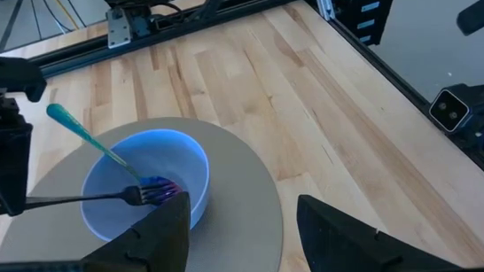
(1) find the forward offset of the smooth round lavender bowl at (113, 183) from the fingertips along the gripper's pointing direction
I need it in centimeters.
Solution: around 22.6 cm
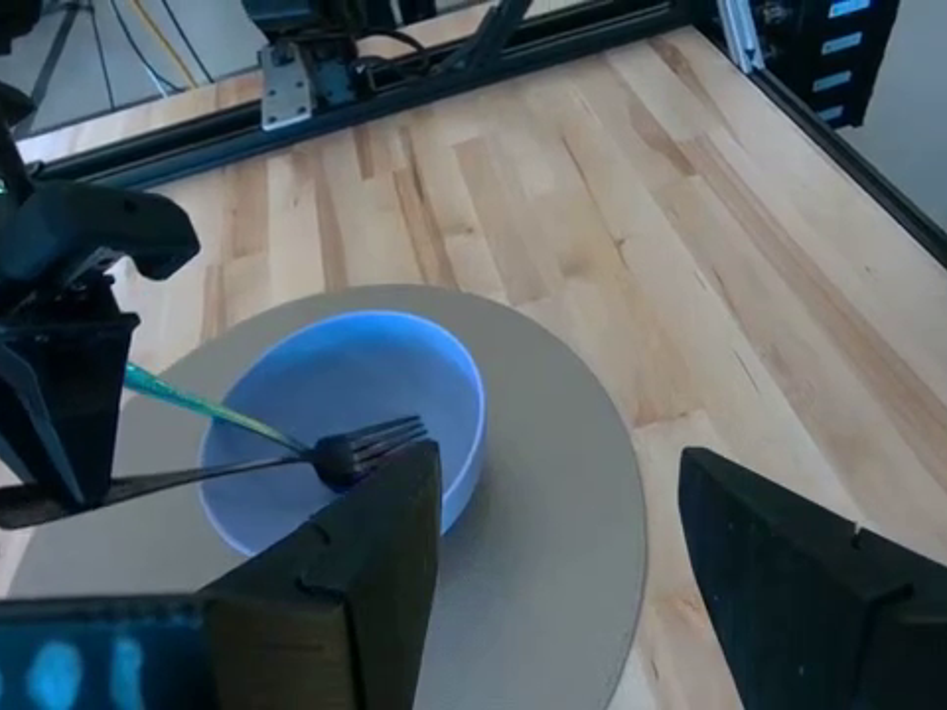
(2) find the forward offset of the bowl at (346, 413) from the fingertips along the gripper's pointing direction
I need it in centimeters.
Solution: around 25.6 cm
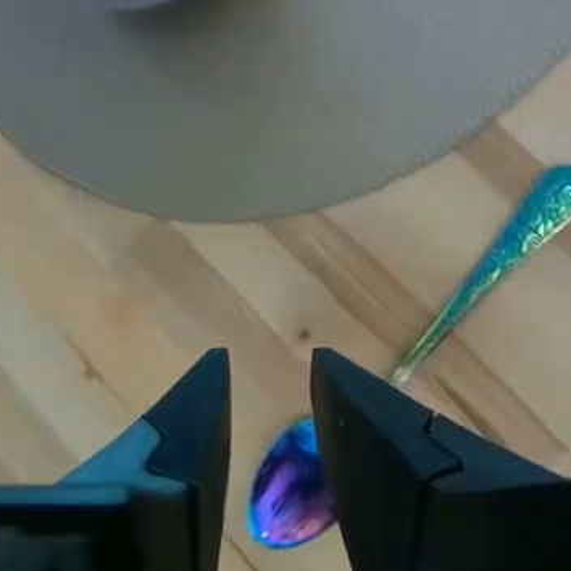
(3) find the forward offset of the spoon at (428, 345) from the fingertips along the gripper's pointing direction
I need it in centimeters.
Solution: around 10.6 cm
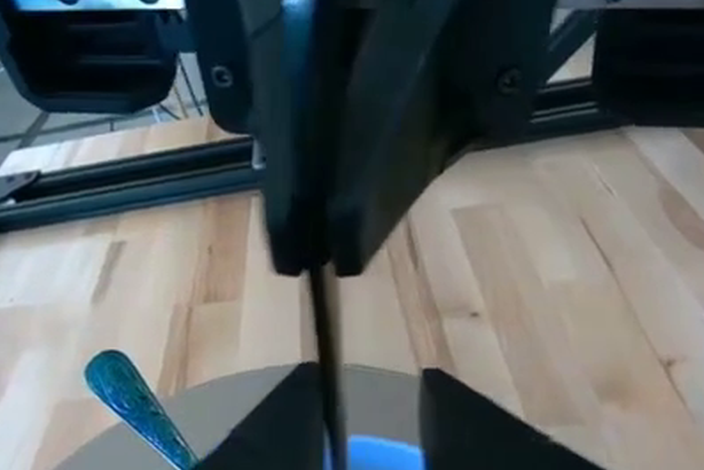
(4) find the forward offset of the blue-green spoon-like handle at (139, 407) from the fingertips along the gripper's pointing direction
I need it in centimeters.
Solution: around 11.1 cm
